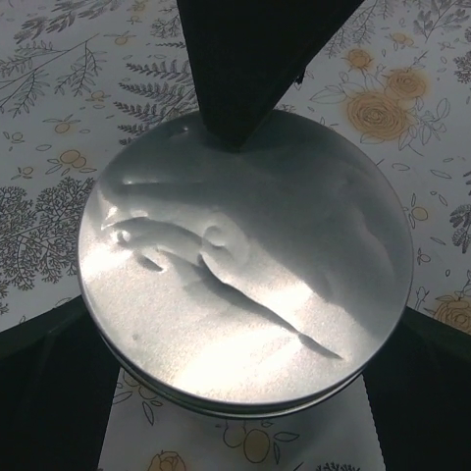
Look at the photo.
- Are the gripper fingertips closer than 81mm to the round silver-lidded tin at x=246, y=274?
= yep
